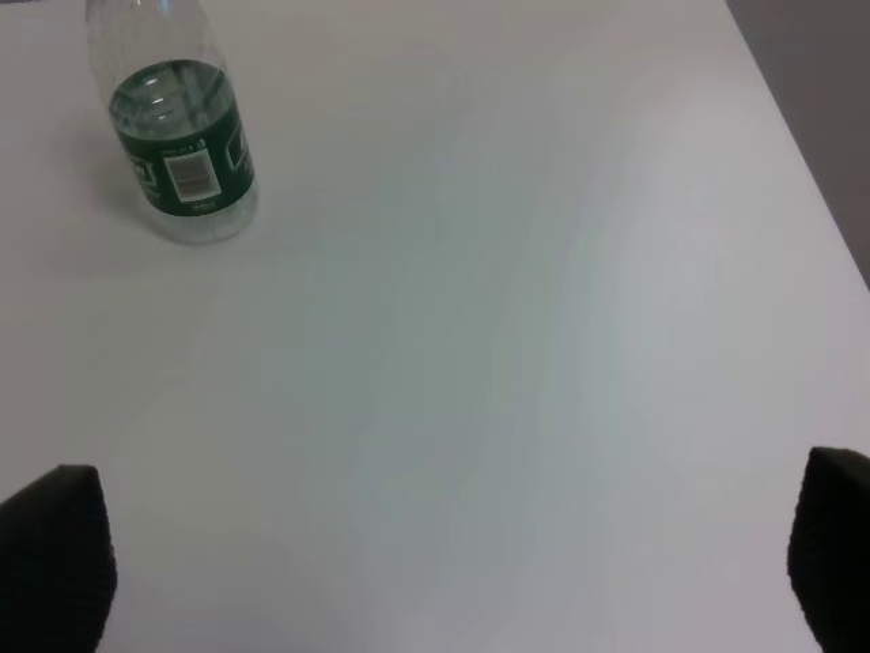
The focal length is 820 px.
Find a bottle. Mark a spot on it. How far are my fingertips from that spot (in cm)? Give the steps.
Where the fingertips would meet: pixel (463, 541), depth ~ 12.0 cm
Bottle: pixel (158, 68), depth ~ 37.4 cm
Forward = object depth - fingertip depth = 37.4 - 12.0 = 25.4 cm
Right of the fingertips ~ -12.8 cm
Down from the fingertips ~ -15.0 cm
Total distance = sqrt(forward**2 + right**2 + down**2) = sqrt(25.4**2 + (-12.8)**2 + (-15.0)**2) = 32.2 cm
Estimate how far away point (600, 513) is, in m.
0.347
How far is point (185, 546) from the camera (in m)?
0.341
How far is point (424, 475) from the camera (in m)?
0.359
